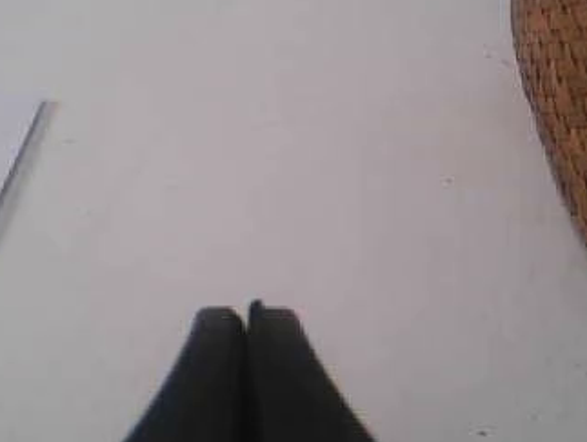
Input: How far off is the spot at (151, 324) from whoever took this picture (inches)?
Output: It's roughly 10.7 inches from the lens.
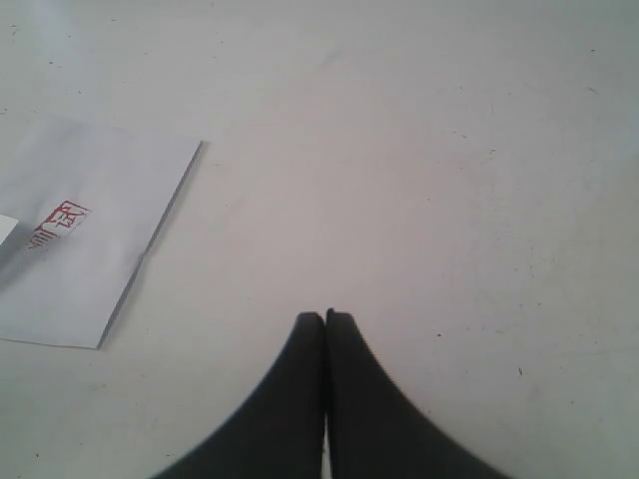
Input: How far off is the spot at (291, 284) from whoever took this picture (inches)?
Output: It's roughly 10.2 inches from the lens.
